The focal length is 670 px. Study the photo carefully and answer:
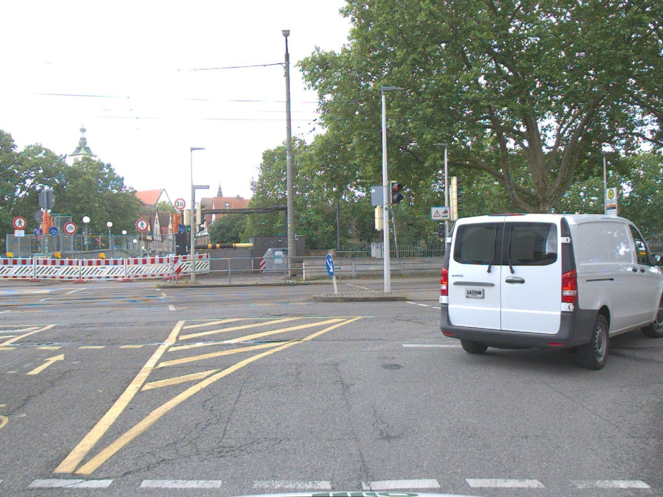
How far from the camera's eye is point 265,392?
7.06 metres

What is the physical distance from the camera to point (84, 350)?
31.9 ft

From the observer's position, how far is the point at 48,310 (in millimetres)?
16343

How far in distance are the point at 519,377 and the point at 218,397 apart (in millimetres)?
3537

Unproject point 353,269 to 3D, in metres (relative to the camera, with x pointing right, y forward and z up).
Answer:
(0.94, 28.14, -0.84)

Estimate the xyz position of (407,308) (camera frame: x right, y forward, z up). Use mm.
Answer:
(1728, 15112, -1293)

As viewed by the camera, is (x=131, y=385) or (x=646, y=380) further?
(x=646, y=380)

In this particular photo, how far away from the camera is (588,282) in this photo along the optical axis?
8.00 m

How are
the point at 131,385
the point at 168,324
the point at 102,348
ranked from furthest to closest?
the point at 168,324, the point at 102,348, the point at 131,385

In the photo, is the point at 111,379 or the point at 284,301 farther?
the point at 284,301

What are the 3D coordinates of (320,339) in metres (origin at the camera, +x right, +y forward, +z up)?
(-0.19, 10.83, -1.41)

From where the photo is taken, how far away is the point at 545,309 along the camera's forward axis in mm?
7776

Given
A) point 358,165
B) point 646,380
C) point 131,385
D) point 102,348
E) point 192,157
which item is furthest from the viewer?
point 358,165

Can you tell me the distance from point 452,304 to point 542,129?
33.6 metres

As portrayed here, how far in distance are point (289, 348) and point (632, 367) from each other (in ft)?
15.3

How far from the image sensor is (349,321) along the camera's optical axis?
41.9 ft

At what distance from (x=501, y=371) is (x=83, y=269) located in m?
32.5

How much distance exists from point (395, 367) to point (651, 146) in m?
40.9

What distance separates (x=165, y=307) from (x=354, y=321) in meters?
6.03

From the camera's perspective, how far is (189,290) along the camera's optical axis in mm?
23013

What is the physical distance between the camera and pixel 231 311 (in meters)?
15.1

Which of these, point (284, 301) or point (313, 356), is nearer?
point (313, 356)

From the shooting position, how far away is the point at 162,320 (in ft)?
44.6
